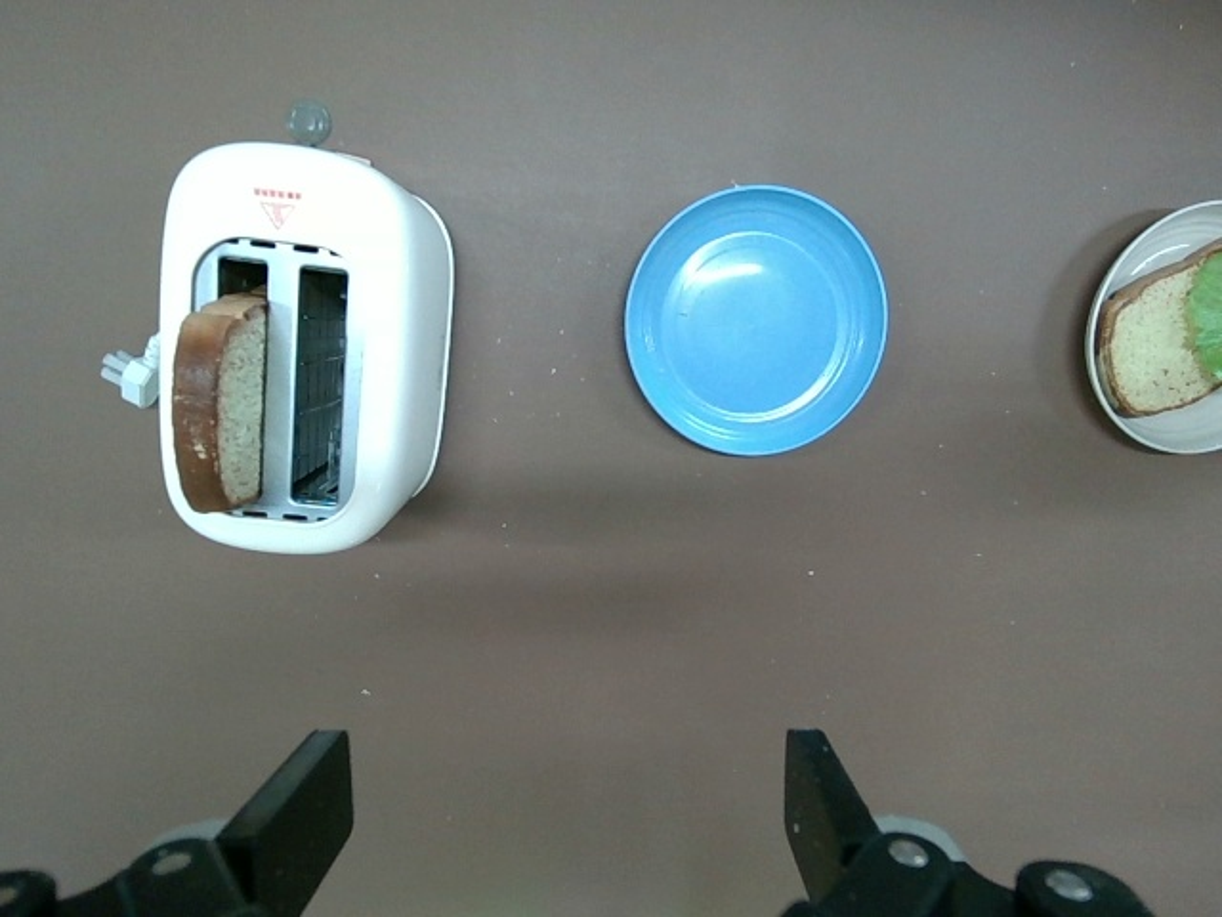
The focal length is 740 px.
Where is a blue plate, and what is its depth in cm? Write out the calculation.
Location: (757, 295)
Edge pixels: (757, 186), (757, 453)
Span in the image = 453 - 186 = 267 px
Physical span: about 19.8 cm
Distance = focal length * physical span / span in the image = 740 * 19.8 / 267 = 54.9 cm
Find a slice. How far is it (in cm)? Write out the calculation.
Location: (222, 339)
Edge pixels: (214, 511), (222, 299)
Span in the image = sqrt((222 - 214)^2 + (511 - 299)^2) = 212 px
Physical span: about 10.4 cm
Distance = focal length * physical span / span in the image = 740 * 10.4 / 212 = 36.3 cm
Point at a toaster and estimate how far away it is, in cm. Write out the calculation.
Location: (302, 224)
Edge pixels: (290, 553), (314, 149)
Span in the image = sqrt((314 - 290)^2 + (553 - 149)^2) = 405 px
Physical span: about 21.8 cm
Distance = focal length * physical span / span in the image = 740 * 21.8 / 405 = 39.8 cm
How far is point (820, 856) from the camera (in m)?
0.124
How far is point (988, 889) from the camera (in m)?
0.104
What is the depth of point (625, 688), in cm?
62.7
